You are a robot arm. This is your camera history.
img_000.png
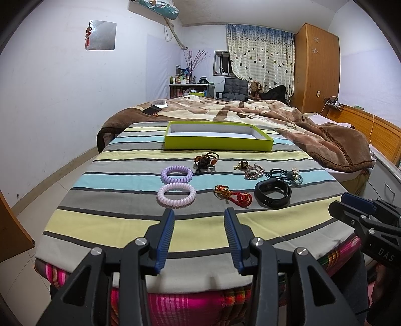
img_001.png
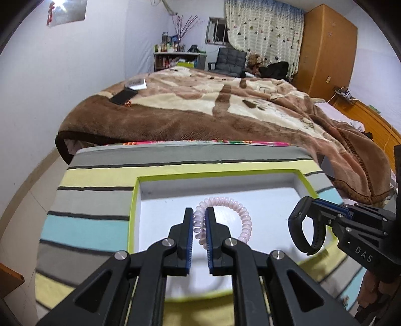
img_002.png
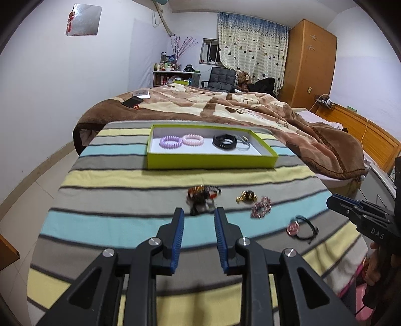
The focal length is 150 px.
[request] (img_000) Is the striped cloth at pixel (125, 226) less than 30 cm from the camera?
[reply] Yes.
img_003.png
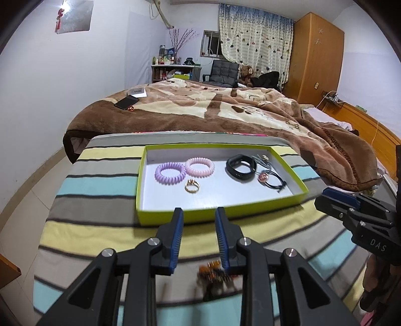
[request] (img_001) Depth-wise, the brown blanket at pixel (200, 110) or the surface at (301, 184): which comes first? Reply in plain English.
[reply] It looks like the surface at (301, 184) is nearer.
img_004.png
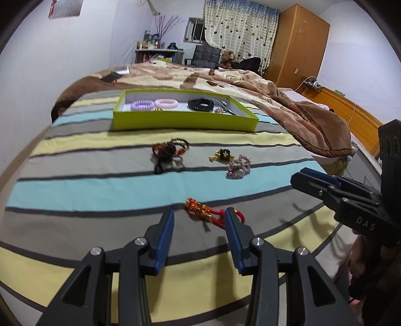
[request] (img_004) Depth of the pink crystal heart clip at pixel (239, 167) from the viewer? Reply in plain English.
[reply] 20.9 cm.
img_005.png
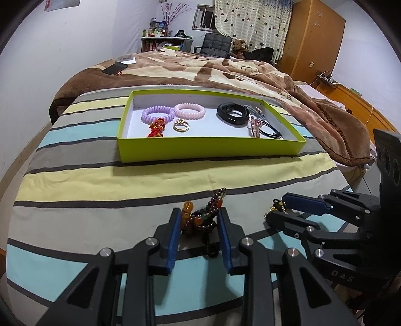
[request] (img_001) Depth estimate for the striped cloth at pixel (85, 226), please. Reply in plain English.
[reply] About 16.1 cm from the camera.
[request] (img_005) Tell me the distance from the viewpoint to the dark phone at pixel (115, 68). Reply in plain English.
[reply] 58.2 cm from the camera.
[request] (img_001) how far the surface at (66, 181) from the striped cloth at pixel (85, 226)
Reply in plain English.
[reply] About 10.9 cm apart.
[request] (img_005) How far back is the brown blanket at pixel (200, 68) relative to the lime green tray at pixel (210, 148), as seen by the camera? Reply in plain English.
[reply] About 56.5 cm.
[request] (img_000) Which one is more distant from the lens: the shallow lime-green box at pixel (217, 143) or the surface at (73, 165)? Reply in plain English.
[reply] The surface at (73, 165) is further away.
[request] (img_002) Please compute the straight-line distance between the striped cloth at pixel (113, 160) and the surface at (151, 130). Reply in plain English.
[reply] Straight line: 11.8 cm.
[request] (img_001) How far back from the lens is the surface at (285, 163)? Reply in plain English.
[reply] Roughly 31.0 cm.
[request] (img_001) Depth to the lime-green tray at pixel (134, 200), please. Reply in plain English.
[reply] Looks like 17.2 cm.
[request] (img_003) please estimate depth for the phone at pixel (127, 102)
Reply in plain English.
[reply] 71.3 cm from the camera.
